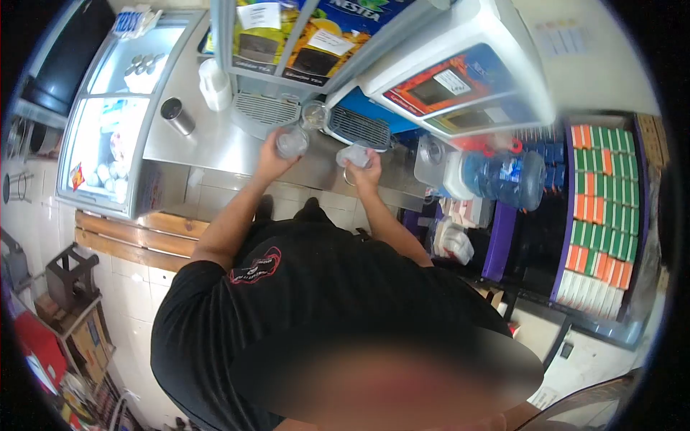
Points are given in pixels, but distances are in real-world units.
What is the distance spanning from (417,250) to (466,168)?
0.620 metres

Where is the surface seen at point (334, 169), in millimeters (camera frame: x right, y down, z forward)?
(-10, -201, 922)

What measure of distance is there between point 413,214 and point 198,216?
1547mm

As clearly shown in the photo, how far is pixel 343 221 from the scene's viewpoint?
1.726 meters

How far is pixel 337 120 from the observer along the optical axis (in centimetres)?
70.1

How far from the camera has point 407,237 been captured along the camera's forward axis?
54.5cm

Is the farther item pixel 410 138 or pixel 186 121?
pixel 410 138

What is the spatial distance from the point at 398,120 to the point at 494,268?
0.963 metres

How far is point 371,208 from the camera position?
60.2 centimetres

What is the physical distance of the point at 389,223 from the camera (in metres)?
0.570

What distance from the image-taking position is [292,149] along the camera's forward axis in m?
0.574

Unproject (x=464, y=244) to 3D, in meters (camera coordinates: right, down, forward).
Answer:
(0.827, 0.174, 1.255)

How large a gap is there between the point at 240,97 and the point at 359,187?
484mm

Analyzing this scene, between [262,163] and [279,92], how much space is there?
0.271 m

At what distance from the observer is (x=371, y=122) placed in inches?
29.61

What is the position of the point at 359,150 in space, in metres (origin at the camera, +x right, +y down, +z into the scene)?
(0.069, -0.208, 0.663)

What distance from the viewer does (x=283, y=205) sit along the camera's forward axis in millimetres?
1556

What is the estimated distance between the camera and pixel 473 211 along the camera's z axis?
1.166 m

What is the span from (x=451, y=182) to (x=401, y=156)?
0.276 meters
